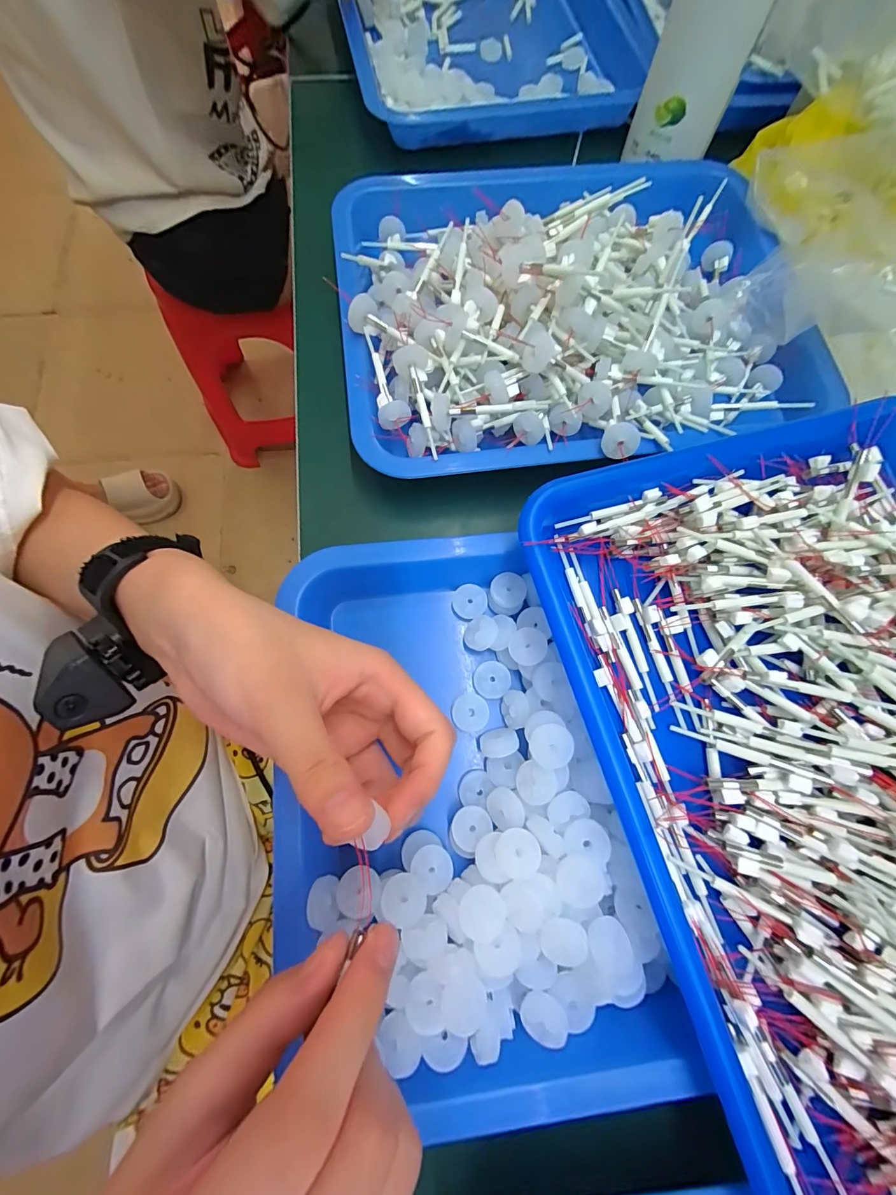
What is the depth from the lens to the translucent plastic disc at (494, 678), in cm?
24.9
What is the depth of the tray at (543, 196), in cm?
29.5
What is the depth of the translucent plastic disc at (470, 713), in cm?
24.4
